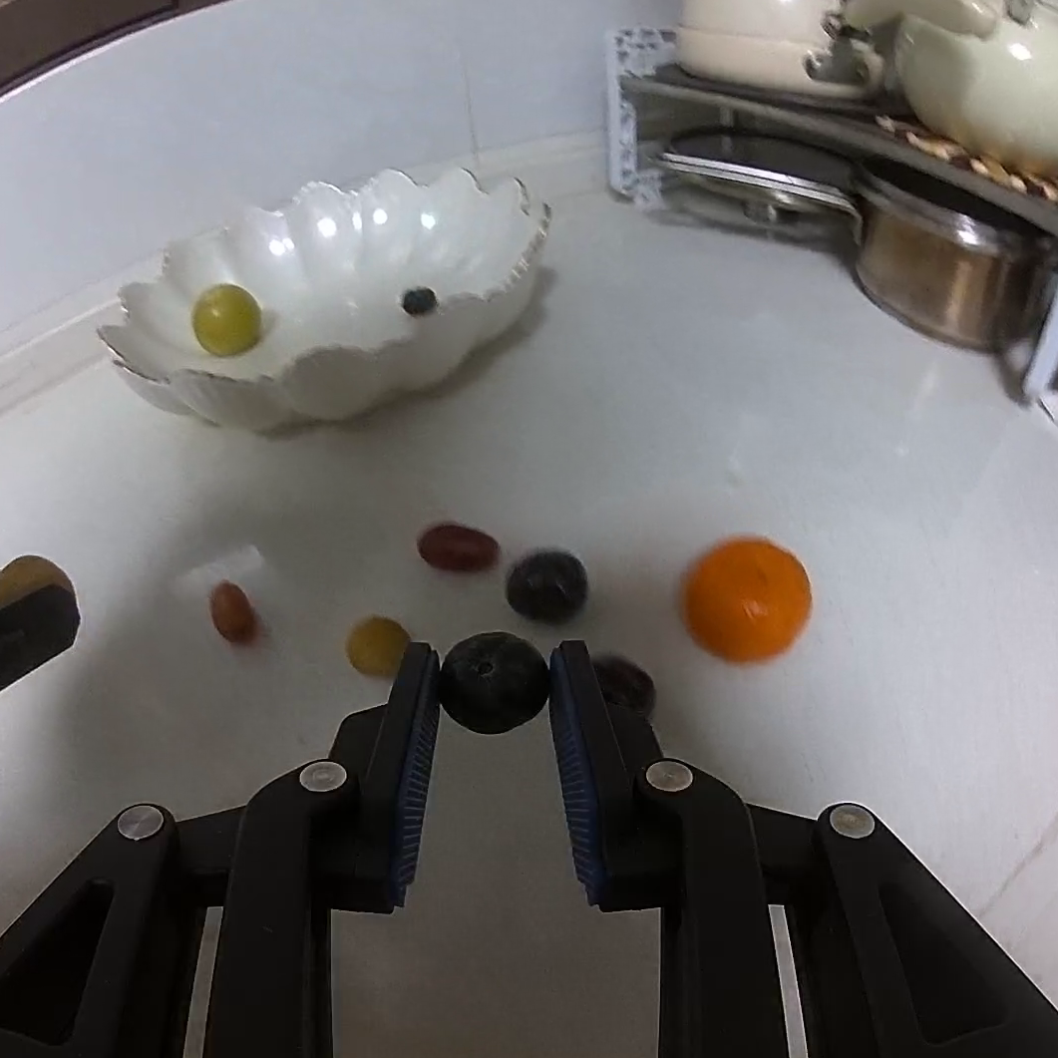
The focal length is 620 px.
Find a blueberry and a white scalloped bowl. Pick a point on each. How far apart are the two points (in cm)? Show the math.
Blueberry: at (493, 674), depth: about 11.3 cm
White scalloped bowl: at (326, 265), depth: about 43.5 cm
Difference across the image: about 24.4 cm
Depth difference = 43.5 - 11.3 = 32.2 cm
Straight-line distance = sqrt(difference across the image^2 + depth difference^2) = sqrt(24.4^2 + 32.2^2) = 40.4 cm
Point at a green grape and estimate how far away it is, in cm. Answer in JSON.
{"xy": [226, 319], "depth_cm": 35.3}
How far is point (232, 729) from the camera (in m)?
0.202
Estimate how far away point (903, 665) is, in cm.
18.7
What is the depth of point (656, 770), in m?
0.078
